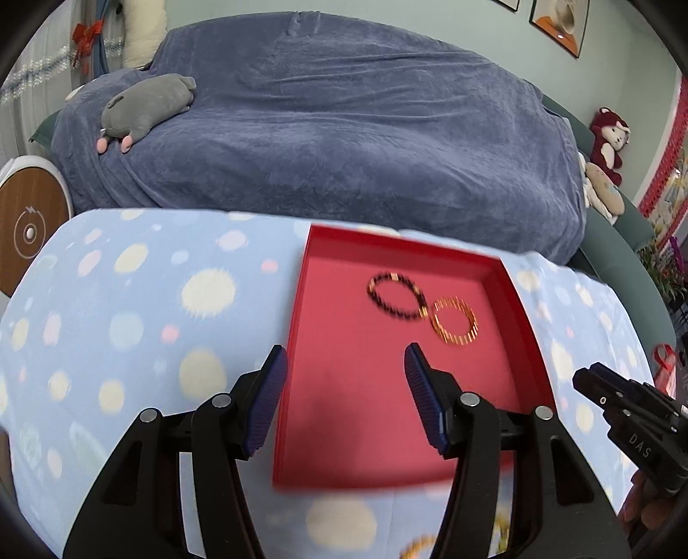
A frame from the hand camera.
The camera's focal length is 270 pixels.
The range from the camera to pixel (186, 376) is 7 inches.
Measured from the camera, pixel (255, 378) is 3 inches away.
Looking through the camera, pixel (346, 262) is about 12 inches away.
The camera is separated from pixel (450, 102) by 34 inches.
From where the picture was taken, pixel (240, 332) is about 9 inches away.
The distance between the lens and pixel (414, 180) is 28 inches.
